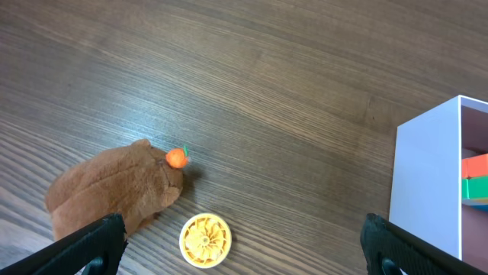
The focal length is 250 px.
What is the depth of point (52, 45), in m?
0.325
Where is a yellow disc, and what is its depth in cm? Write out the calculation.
Position in the image: (206, 237)
Edges: (179, 240), (231, 240)
Apparent size = 231 - 179 = 52 px
Real size ≈ 5.1 cm
Distance from the camera = focal length * real size / apparent size = 250 * 5.1 / 52 = 24.5 cm
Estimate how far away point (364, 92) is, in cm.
34.1
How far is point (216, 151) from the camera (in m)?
0.297
